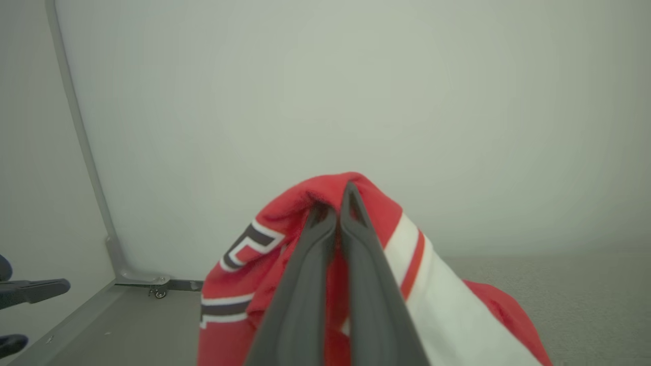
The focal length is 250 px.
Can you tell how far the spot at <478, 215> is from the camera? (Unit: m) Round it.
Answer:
0.76 m.
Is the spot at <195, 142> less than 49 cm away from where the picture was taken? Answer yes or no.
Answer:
No.
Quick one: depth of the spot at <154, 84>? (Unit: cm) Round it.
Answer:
75 cm.
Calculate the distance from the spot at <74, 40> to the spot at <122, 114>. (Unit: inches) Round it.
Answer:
10 in.
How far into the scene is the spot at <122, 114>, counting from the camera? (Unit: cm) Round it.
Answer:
80 cm.
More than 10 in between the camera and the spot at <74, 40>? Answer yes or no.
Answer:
Yes.
